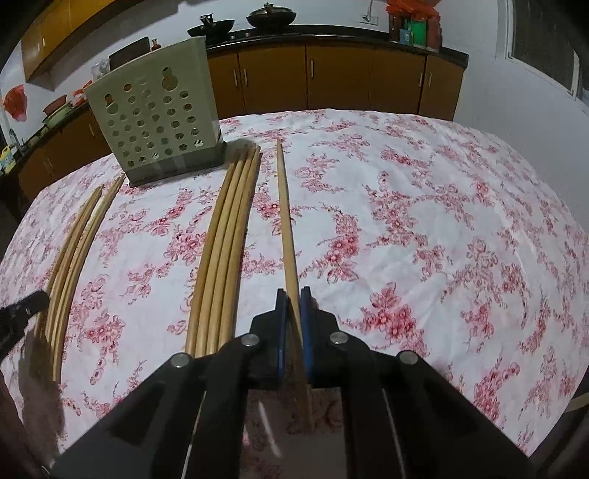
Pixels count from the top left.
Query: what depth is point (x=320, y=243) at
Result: Roughly 16 centimeters.
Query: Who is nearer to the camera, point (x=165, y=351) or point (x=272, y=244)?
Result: Point (x=165, y=351).
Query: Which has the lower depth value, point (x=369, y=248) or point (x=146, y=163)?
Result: Point (x=369, y=248).
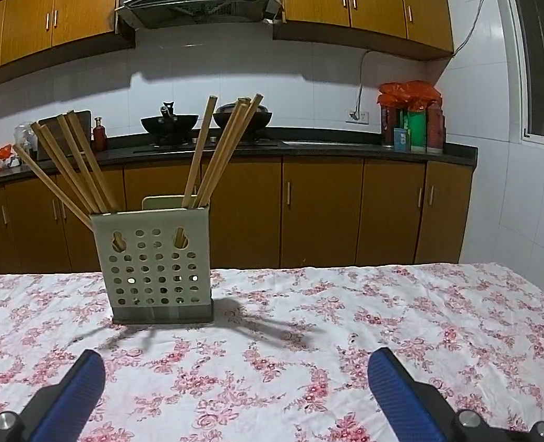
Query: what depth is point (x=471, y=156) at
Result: Roughly 166 centimeters.
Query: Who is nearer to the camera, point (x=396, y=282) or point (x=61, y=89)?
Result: Point (x=396, y=282).
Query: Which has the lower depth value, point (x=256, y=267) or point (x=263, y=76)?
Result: Point (x=256, y=267).
